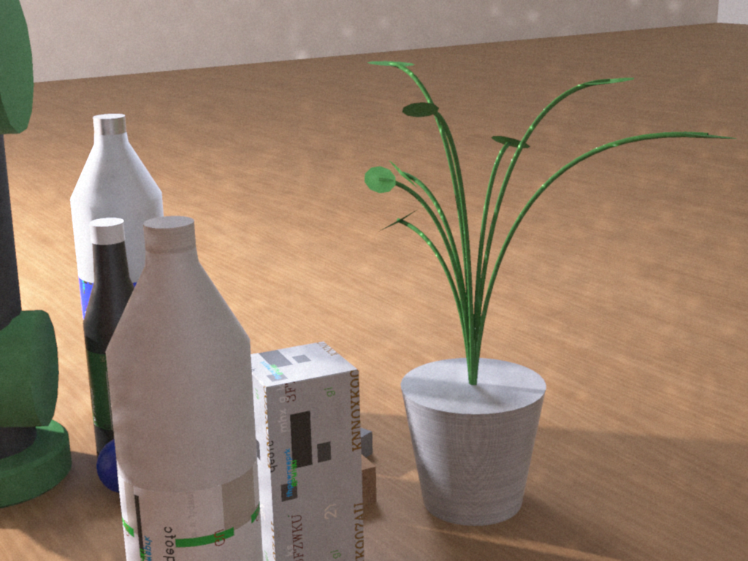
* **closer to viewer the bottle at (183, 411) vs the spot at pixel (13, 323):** bottle at (183, 411)
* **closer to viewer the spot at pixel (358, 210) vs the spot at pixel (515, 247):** spot at pixel (515, 247)
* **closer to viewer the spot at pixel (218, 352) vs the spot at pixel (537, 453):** spot at pixel (218, 352)
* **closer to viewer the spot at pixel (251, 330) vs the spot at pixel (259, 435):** spot at pixel (259, 435)
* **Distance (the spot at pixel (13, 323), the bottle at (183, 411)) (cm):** 37.9
